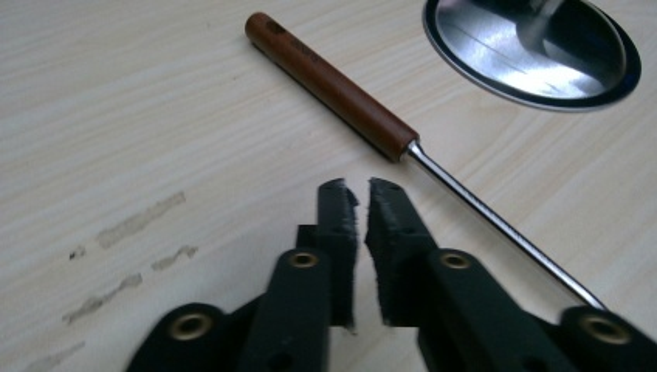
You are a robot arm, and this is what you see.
What's the as-the-crow-flies distance from the spot located at x=330, y=86 to the point at x=625, y=186 (m)? Round it. Answer: The Euclidean distance from the spot located at x=330, y=86 to the point at x=625, y=186 measures 0.16 metres.
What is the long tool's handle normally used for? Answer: It is used for holding the tool in the hand.
How far away does the point at x=448, y=81 sit from the point where this was shot (m)? Round it. Answer: Relative to the camera, the point at x=448, y=81 sits at a depth of 0.21 metres.
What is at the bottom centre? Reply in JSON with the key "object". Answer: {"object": "gripper"}
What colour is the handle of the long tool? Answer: The handle is brown.
